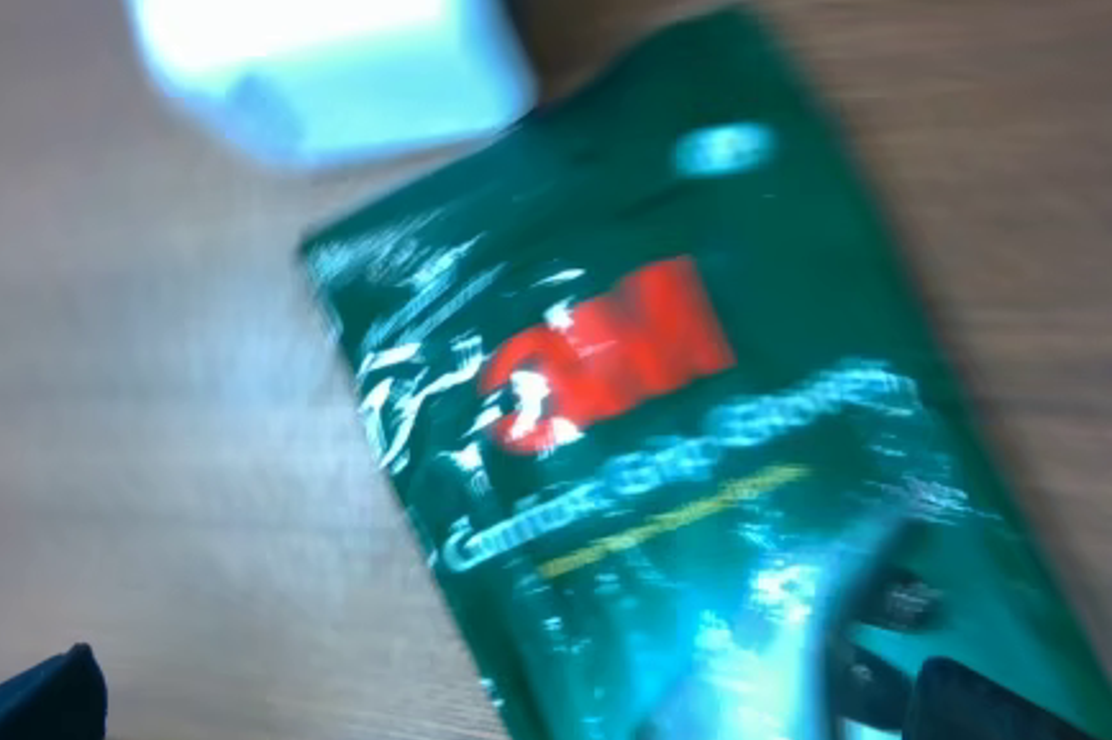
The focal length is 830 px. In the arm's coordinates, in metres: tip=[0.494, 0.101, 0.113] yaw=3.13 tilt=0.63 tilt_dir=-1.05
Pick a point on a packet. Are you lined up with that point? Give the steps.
Packet: pixel (721, 523)
Spot straight below the gripper: (661, 588)
Offset right in the picture ≈ 0.014 m
Offset up in the picture ≈ 0.015 m
Picture right, in the arm's axes = (cos(yaw), sin(yaw)) = (cos(3.13), sin(3.13)) = (-1.000, 0.012)
Picture up, in the arm's axes = (-sin(yaw), cos(yaw)) = (-0.012, -1.000)
Move = offset right · picture right + offset up · picture up = 0.014 · (-1.000, 0.012) + 0.015 · (-0.012, -1.000) = (-0.014, -0.015) m
Target = tip + move = (0.494, 0.101) + (-0.014, -0.015) = (0.480, 0.086) m
Length of the move = √((-0.014)² + (-0.015)²) = 0.021 m
Lined up (within 0.02 m)? 0.021 ≥ 0.02, so no
